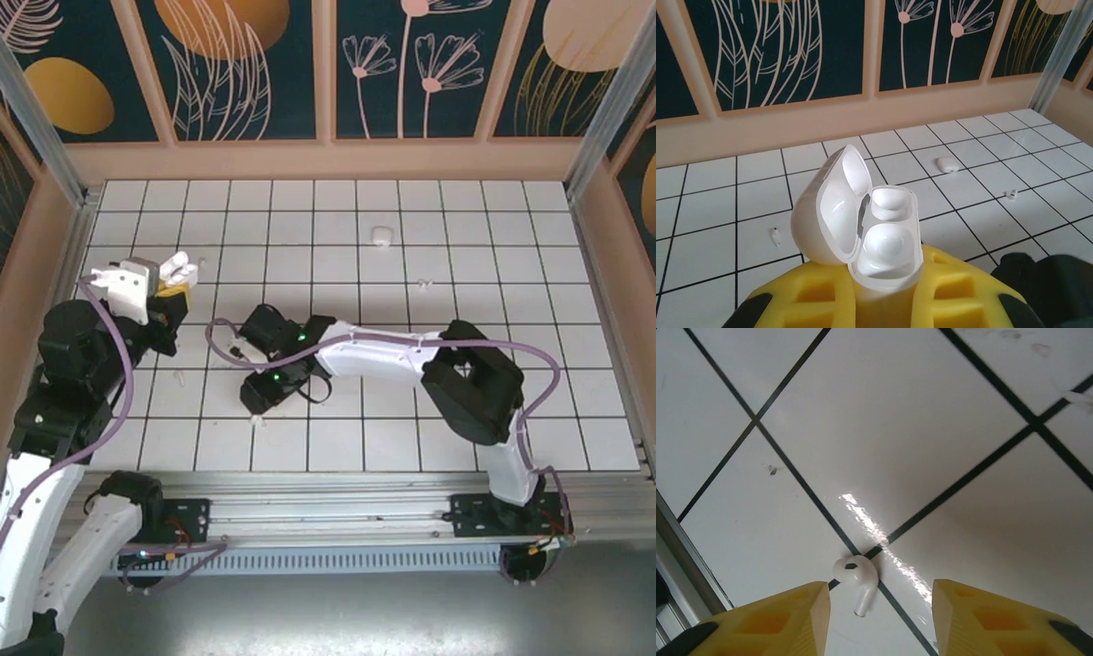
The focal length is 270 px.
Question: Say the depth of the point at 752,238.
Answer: 18.1 inches.

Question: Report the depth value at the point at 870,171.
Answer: 23.8 inches.

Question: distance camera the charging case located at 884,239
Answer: 3.3 inches.

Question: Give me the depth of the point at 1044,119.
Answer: 32.9 inches.

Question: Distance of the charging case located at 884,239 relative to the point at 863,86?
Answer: 23.4 inches.

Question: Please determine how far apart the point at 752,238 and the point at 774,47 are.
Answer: 14.0 inches.

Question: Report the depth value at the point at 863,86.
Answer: 25.2 inches.

